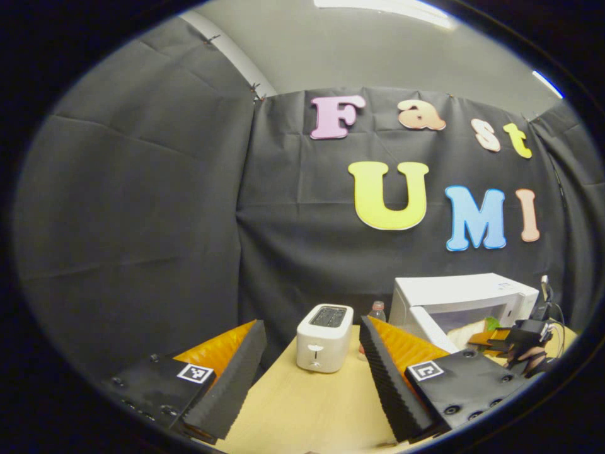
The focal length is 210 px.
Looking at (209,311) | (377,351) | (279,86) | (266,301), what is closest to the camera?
(377,351)

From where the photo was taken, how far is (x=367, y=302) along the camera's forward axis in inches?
29.41

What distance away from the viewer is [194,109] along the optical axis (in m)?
0.61

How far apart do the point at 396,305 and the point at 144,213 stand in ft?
2.85

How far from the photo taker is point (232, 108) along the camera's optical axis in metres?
0.81

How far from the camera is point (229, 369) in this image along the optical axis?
0.241 feet

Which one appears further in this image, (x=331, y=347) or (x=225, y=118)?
(x=225, y=118)

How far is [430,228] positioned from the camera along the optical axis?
0.72 metres

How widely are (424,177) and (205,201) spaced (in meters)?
0.92

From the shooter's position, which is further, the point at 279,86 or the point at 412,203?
the point at 279,86

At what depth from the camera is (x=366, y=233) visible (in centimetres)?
77.5

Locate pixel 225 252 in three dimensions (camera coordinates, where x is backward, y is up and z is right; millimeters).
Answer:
(-765, -115, -312)

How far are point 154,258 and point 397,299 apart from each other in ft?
2.58

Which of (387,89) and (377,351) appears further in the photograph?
(387,89)

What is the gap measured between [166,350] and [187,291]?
0.27m

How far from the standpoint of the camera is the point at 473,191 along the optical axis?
0.68m

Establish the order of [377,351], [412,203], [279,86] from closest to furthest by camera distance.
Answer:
[377,351], [412,203], [279,86]

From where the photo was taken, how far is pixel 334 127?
0.90 meters

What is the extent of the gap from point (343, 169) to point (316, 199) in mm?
196

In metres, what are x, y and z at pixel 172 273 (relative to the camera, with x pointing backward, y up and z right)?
(-0.540, -0.169, -0.422)

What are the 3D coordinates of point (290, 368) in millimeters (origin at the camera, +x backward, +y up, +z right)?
(-468, -484, -44)

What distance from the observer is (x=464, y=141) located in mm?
700

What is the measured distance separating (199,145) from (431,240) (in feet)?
3.41
